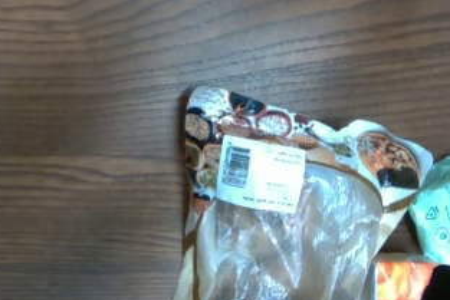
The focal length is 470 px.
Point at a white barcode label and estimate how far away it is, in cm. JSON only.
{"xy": [262, 167], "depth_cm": 27.0}
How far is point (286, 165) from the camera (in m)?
0.270
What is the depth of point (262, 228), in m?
0.278
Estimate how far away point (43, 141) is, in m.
0.304
